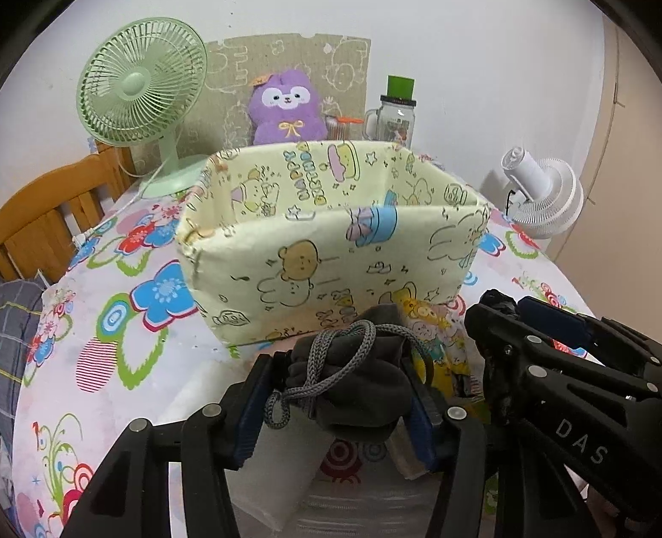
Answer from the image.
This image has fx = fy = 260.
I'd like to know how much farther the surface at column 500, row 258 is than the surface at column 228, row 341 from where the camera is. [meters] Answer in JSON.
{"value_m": 0.107}

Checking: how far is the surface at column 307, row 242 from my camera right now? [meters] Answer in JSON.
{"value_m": 0.122}

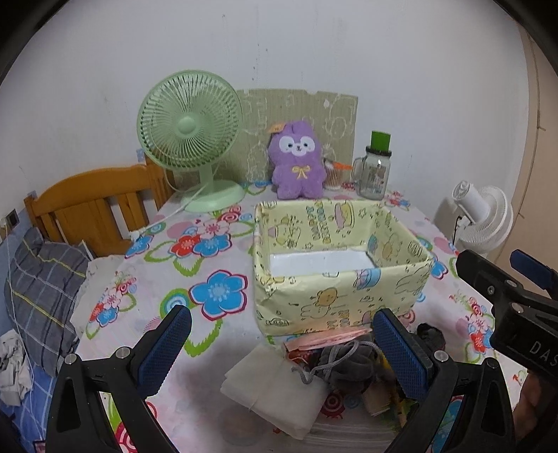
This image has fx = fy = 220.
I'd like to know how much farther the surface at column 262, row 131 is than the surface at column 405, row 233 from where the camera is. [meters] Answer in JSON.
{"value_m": 0.332}

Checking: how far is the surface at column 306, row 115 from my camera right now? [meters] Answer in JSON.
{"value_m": 0.559}

